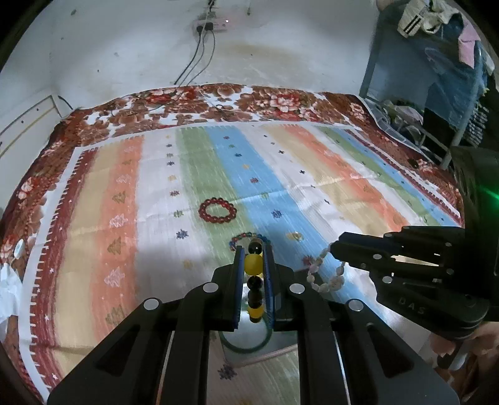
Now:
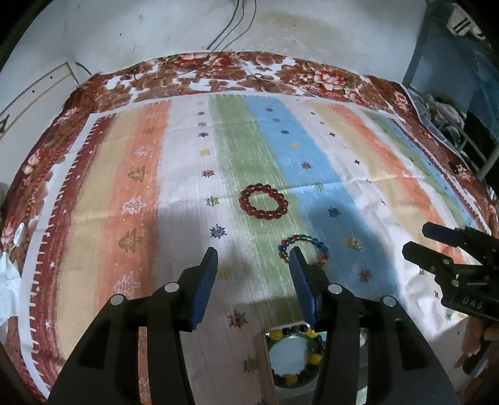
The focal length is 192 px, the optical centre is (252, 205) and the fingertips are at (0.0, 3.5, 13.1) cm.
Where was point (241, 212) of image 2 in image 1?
[200, 220]
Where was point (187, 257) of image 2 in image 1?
[160, 255]
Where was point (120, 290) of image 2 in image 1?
[109, 282]
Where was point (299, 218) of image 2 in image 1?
[246, 221]
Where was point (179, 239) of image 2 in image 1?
[153, 242]
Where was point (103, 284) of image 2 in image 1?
[96, 280]
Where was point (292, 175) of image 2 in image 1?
[242, 189]
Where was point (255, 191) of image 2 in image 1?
[211, 203]
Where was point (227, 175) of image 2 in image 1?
[189, 194]
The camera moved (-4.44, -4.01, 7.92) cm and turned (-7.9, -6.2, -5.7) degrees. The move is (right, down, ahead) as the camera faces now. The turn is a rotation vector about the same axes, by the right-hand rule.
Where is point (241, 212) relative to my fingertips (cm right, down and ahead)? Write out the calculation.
Match in image 1: (200, 220)
Lens distortion: small
Corrected for the turn = (200, 220) rotated by (7.9, 6.2, 5.7) degrees = (222, 189)
Parallax in y = 189 - 212 = -23 px
Pixels from centre = 189 - 205 = -16 px
Depth = (focal length * move down - pixels from centre * move ahead) / parallax = (192 * (-4.01) - (-16) * 7.92) / (-23) = (-769.92 - (-126.72)) / (-23) = -643.2 / (-23) = 28.0 cm
Right of the camera = (x - centre x) * depth / focal length = (241 - 252) * 28.0 / 192 = -1.6 cm
Down from the camera = (y - centre y) * depth / focal length = (212 - 205) * 28.0 / 192 = 1.0 cm
From the fingertips = (right, down, depth) - fingertips = (-1.6, 1.0, 28.0) - (0.0, 3.5, 13.1) = (-1.6, -2.5, 14.9) cm
Would closing now pinch that exact spot? no
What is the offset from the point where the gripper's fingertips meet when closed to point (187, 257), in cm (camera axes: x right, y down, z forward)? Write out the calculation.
Match in image 1: (160, 255)
Lens distortion: noticeable, but triangulation still works here
Corrected for the turn = (160, 255) rotated by (7.9, 6.2, 5.7) degrees = (183, 218)
Parallax in y = 218 - 257 = -39 px
Pixels from centre = 218 - 205 = 13 px
Depth = (focal length * move down - pixels from centre * move ahead) / parallax = (192 * (-4.01) - 13 * 7.92) / (-39) = (-769.92 - 102.96) / (-39) = -872.88 / (-39) = 22.4 cm
Right of the camera ~ -8.2 cm
Down from the camera ~ 6.5 cm
From the fingertips = (right, down, depth) - fingertips = (-8.2, 6.5, 22.4) - (0.0, 3.5, 13.1) = (-8.2, 3.0, 9.3) cm
Would closing now pinch that exact spot? no
